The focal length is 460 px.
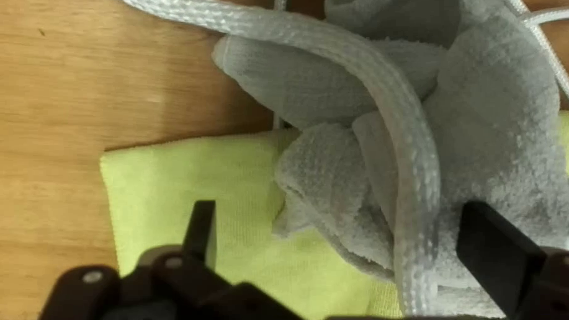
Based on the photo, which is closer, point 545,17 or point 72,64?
point 72,64

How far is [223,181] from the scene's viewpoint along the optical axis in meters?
0.23

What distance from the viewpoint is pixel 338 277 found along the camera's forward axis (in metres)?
0.26

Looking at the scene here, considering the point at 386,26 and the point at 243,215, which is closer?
the point at 386,26

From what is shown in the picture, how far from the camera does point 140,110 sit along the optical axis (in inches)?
8.87

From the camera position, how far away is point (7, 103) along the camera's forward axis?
0.700 ft

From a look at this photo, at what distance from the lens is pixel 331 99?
199 millimetres

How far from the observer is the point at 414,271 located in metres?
0.16

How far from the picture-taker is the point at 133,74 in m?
0.22

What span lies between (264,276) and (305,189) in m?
0.08

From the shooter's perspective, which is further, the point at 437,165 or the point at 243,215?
the point at 243,215

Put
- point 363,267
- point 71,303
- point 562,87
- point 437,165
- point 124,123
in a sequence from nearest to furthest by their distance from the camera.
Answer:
point 71,303
point 437,165
point 363,267
point 124,123
point 562,87

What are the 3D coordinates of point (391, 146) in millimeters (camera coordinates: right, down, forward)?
(39, -5, 172)

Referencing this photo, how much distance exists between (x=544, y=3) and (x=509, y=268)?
0.17 meters

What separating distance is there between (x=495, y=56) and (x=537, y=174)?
4.4 centimetres

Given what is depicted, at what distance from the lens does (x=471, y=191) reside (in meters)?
0.16

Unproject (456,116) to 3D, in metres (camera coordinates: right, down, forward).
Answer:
(0.063, -0.016, 0.171)

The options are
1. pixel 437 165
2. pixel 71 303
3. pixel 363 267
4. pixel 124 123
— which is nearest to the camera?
pixel 71 303

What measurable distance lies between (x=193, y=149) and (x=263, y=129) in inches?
1.48

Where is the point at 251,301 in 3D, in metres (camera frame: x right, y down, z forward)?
(-0.007, 0.029, 0.092)

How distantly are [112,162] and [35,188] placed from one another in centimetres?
4.4

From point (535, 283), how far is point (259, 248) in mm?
162

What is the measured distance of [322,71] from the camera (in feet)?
0.65
